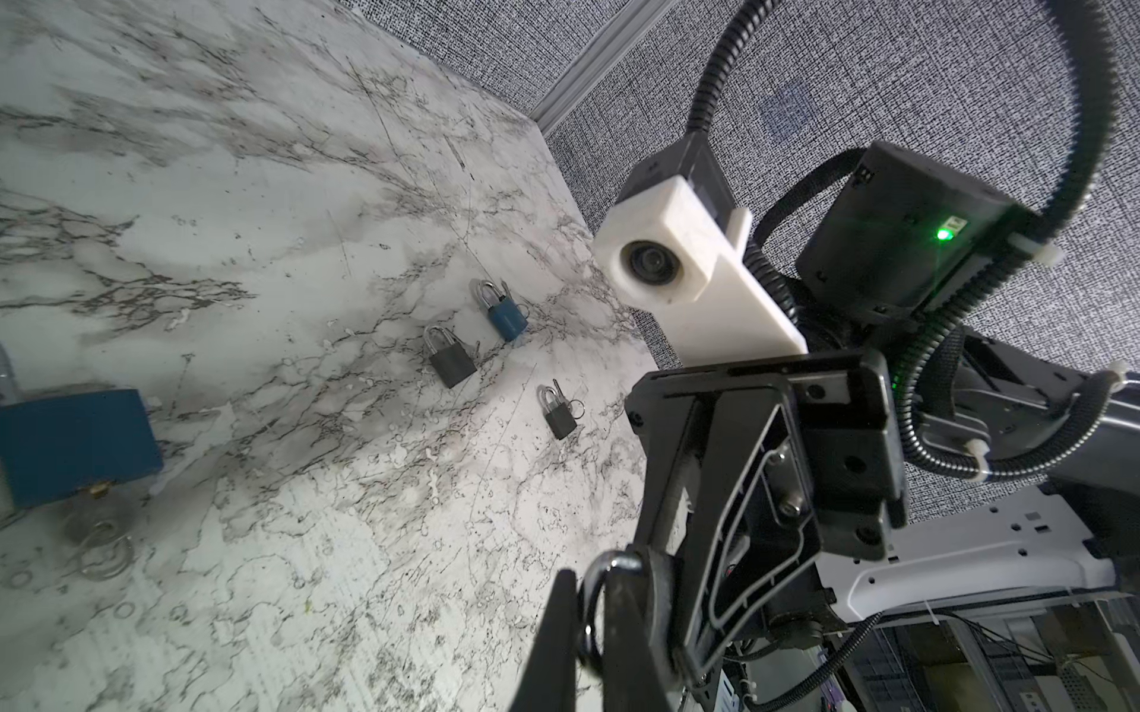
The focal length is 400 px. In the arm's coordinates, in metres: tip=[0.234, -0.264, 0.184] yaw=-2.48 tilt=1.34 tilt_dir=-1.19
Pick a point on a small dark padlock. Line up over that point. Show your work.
Small dark padlock: at (556, 406)
Where the gripper would land: (583, 596)
Error right in the image ~ 0.160 m (measured in the arm's xy plane; from this camera angle, the point appears left of the landing spot)
Error up in the image ~ 0.227 m
Image right, in the arm's axes = (cos(yaw), sin(yaw)) = (cos(-2.48), sin(-2.48)) = (-0.789, -0.614)
Image up, in the arm's axes = (-sin(yaw), cos(yaw)) = (0.614, -0.789)
Move = error right * image right + error up * image up = 0.160 * (-0.789, -0.614) + 0.227 * (0.614, -0.789) = (0.013, -0.277) m
New position = tip + move = (0.234, -0.264) + (0.013, -0.277) = (0.247, -0.541) m
Distance to move = sqrt(0.013**2 + (-0.277)**2) = 0.277 m
Lined up before the move (within 0.02 m)? 0.277 >= 0.02, so no
